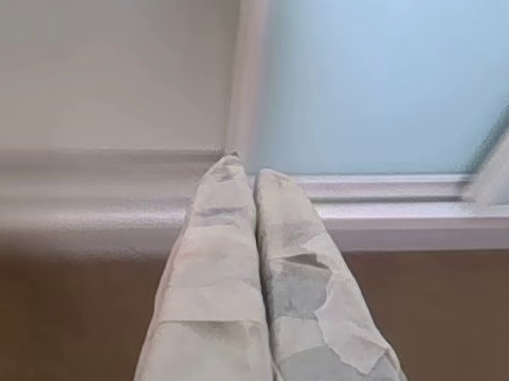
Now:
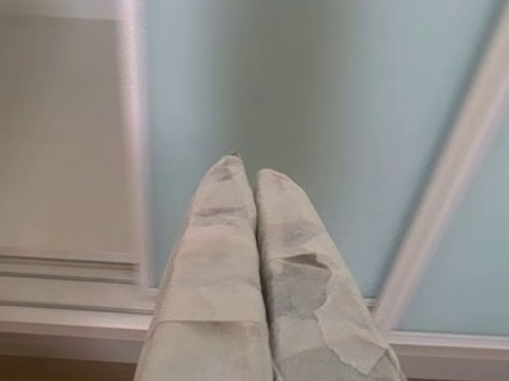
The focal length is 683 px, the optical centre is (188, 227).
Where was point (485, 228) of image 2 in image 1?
out of view
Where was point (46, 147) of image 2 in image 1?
[105, 37]
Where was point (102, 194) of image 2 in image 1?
[172, 84]
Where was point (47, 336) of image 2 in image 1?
[136, 235]
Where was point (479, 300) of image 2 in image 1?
out of view
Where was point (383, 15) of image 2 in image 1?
out of view
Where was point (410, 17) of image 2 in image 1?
out of view
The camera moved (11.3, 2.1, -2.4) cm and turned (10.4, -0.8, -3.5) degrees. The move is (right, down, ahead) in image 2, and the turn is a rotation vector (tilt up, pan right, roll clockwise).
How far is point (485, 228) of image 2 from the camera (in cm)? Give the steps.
In image 1: out of view, so can't triangulate
Depth: about 62.6 cm
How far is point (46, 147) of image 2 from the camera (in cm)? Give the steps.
In image 1: (105, 37)
Lens distortion: small
Without the rotation = (105, 37) rotated by (-10.4, 0.8, 3.5) degrees = (125, 161)
Parallax in x = 125 - 46 = 79 px
Pixels from centre = 125 - 188 = -63 px
Depth = (focal length * move right - pixels from centre * move ahead) / parallax = (683 * 11.3 - (-63) * (-2.4)) / 79 = (7717.9 - 151.2) / 79 = 7566.7 / 79 = 95.8 cm
